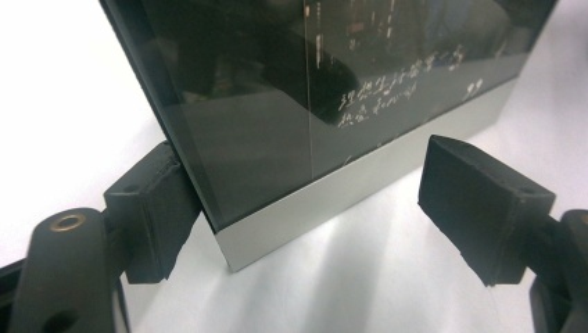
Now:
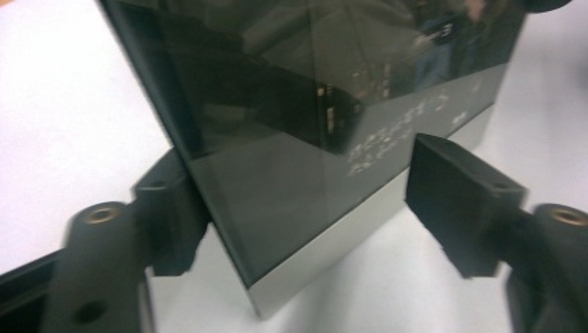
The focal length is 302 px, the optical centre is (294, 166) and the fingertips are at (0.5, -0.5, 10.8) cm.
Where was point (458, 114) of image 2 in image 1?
[474, 81]
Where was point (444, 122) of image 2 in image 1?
[457, 87]
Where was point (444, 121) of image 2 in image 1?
[457, 85]
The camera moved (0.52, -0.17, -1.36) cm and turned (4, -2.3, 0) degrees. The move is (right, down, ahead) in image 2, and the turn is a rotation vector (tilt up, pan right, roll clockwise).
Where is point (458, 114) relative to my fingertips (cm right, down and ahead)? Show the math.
Match in image 1: (474, 81)
Lens distortion: small
Corrected for the turn = (474, 81) rotated by (-4, 2.3, 0) degrees = (488, 102)
Shift in x = 488 - 458 = 30 px
Pixels from centre = 488 - 294 = 194 px
Depth = (focal length * move right - pixels from centre * move ahead) / shift = (302 * 0.52 - 194 * (-1.36)) / 30 = (157.04 - (-263.84)) / 30 = 420.88 / 30 = 14.0 cm
Right of the camera = (x - centre x) * depth / focal length = (458 - 294) * 14.0 / 302 = 7.6 cm
Down from the camera = (y - centre y) * depth / focal length = (114 - 166) * 14.0 / 302 = -2.4 cm
From the fingertips = (right, down, depth) - fingertips = (7.6, -2.4, 14.0) - (0.5, -0.5, 10.8) = (7.1, -1.9, 3.2) cm
Between the fingers? no
